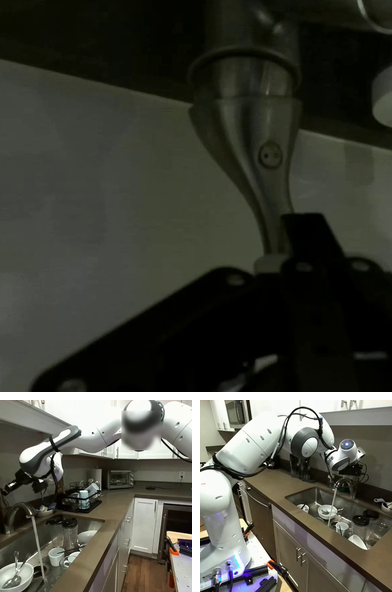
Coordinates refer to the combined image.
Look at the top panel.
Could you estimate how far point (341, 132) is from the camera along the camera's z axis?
0.349 metres

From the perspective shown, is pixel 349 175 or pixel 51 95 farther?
pixel 349 175

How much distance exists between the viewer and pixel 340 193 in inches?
13.72

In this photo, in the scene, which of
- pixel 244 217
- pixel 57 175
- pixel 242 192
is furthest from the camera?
pixel 244 217

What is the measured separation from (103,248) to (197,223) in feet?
0.205

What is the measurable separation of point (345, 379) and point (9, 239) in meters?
0.243

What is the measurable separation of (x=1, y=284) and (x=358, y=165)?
0.252 metres

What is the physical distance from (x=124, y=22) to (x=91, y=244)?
5.38 inches

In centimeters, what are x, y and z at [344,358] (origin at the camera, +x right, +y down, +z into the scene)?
(2.6, 2.9, 8.5)

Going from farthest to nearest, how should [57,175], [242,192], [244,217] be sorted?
[244,217], [57,175], [242,192]

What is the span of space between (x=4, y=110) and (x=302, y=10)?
0.196 metres

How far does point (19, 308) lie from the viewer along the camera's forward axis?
0.913 feet

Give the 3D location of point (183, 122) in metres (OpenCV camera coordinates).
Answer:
(-0.008, -0.049, 0.328)

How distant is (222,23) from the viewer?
0.206 m

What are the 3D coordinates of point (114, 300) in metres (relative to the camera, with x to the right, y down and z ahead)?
(-0.048, 0.063, 0.295)

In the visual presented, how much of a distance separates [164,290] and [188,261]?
0.024m

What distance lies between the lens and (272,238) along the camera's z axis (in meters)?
0.180

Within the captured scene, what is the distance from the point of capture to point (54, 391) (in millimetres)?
86

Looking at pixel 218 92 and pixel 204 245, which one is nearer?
pixel 218 92

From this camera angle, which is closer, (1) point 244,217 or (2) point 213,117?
(2) point 213,117

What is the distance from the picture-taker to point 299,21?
7.49 inches

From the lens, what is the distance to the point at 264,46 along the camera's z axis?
200 millimetres

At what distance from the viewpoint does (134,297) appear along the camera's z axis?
0.299 meters
